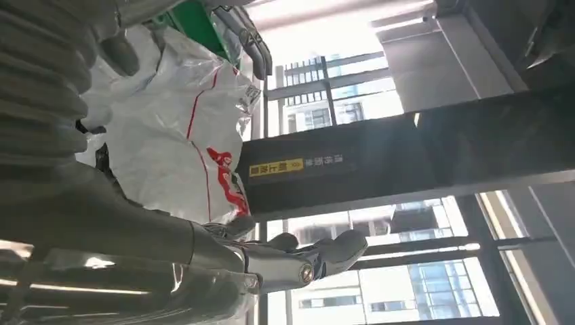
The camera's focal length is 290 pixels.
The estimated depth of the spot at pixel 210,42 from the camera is 48.7 cm.
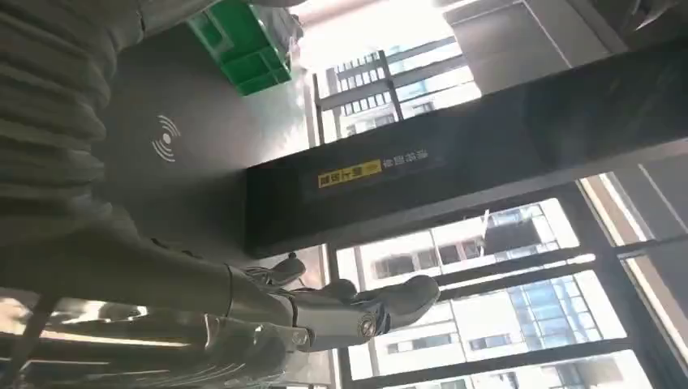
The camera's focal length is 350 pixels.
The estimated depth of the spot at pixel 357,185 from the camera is 41.9 cm.
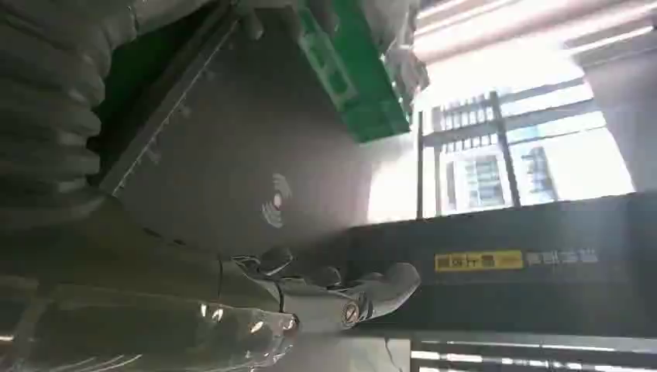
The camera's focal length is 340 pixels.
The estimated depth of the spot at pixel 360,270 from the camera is 35.5 cm.
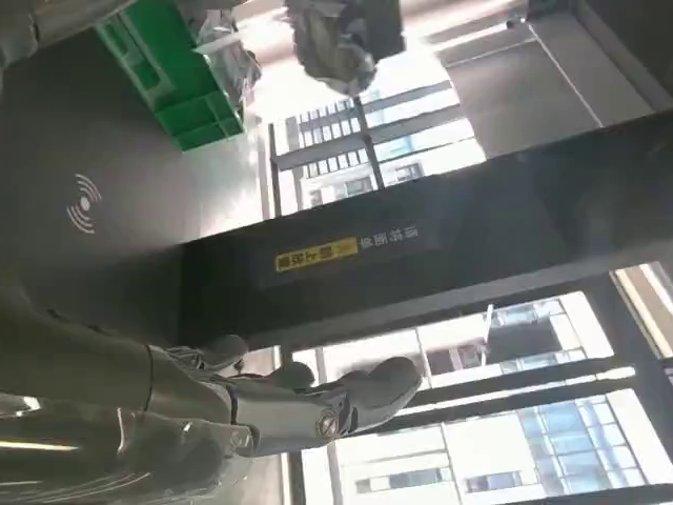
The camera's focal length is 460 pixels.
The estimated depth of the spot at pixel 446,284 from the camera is 39.8 cm.
